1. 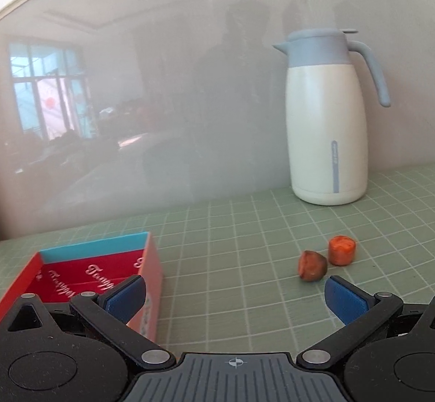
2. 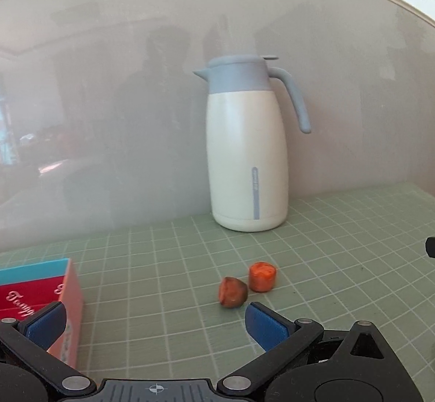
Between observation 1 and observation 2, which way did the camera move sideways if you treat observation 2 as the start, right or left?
left
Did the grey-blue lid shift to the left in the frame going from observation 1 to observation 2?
yes
